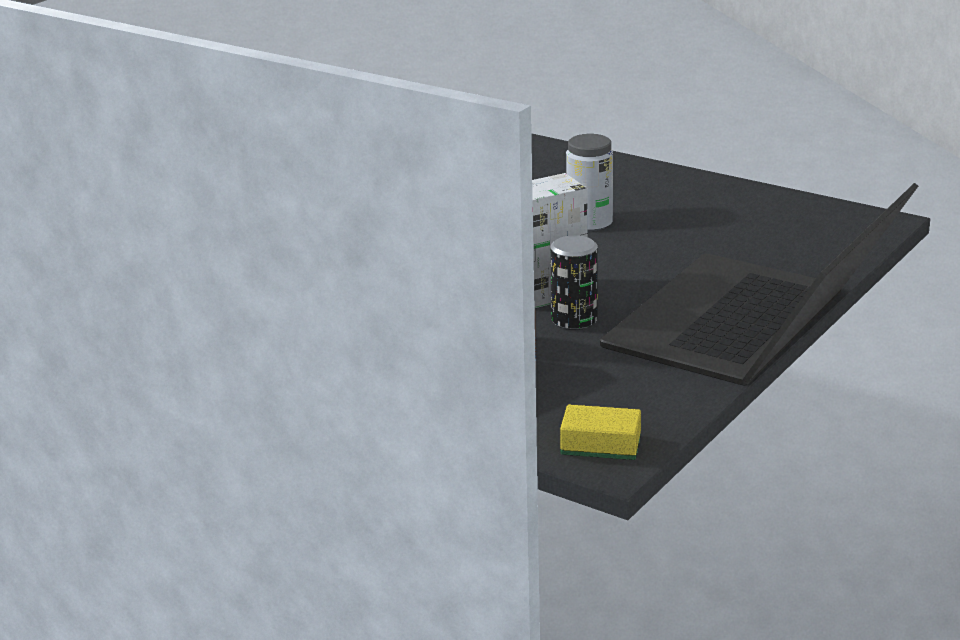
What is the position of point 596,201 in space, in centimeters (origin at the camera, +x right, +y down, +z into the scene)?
(18.6, -18.9, 259.9)

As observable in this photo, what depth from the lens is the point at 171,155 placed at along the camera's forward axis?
5.924 ft

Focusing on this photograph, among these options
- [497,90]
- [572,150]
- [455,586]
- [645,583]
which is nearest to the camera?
[455,586]

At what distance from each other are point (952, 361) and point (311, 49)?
329.9 cm

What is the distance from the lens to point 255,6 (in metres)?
7.12

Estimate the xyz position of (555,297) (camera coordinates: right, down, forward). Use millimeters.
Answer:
(107, -32, 2312)

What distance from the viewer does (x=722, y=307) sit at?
7.693ft

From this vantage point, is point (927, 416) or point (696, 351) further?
point (927, 416)

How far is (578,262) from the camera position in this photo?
2272 millimetres

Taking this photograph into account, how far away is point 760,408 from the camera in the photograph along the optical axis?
12.866ft

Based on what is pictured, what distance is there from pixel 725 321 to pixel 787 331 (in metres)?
0.19

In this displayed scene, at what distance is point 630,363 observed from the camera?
2.23 metres

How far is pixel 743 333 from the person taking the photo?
2274 millimetres

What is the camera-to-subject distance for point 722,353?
2.22 m

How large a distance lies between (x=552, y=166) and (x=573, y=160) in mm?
305

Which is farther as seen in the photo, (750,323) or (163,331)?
(750,323)

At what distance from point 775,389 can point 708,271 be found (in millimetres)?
1611
